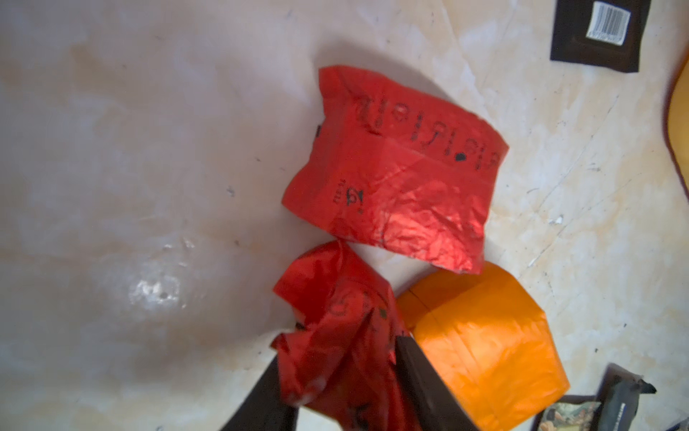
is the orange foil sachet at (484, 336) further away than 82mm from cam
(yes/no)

Yes.

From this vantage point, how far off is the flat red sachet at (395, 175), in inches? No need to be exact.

Roughly 3in.

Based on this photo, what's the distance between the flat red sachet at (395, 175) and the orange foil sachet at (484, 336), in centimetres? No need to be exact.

I'd say 9cm.

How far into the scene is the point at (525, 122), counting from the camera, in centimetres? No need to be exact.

Its depth is about 14cm.

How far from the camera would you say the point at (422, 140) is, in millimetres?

The camera is 83mm from the point at (422, 140).

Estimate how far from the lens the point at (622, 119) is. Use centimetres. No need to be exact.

Looks like 17cm.

